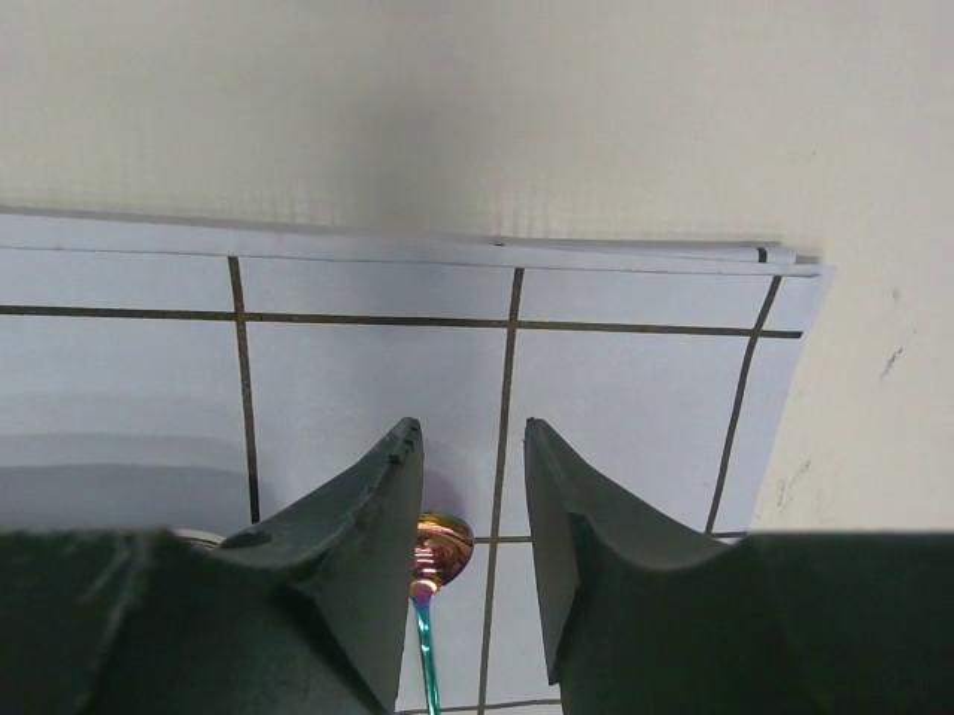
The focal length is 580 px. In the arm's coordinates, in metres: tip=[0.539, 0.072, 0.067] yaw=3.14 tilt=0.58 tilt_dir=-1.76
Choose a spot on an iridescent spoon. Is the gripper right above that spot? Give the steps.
Iridescent spoon: pixel (444, 539)
Where the gripper would land: (459, 376)
Gap right in the picture ≈ -0.007 m
Gap up in the picture ≈ -0.053 m
Picture right, in the arm's axes = (cos(yaw), sin(yaw)) = (cos(3.14), sin(3.14)) = (-1.000, 0.002)
Picture up, in the arm's axes = (-sin(yaw), cos(yaw)) = (-0.002, -1.000)
Move = gap right · picture right + gap up · picture up = -0.007 · (-1.000, 0.002) + (-0.053) · (-0.002, -1.000) = (0.007, 0.053) m
Goal = tip + move = (0.539, 0.072) + (0.007, 0.053) = (0.546, 0.125) m
Distance to move = √(0.007² + 0.053²) = 0.053 m
Lined up (within 0.02 m)? 0.053 ≥ 0.02, so no
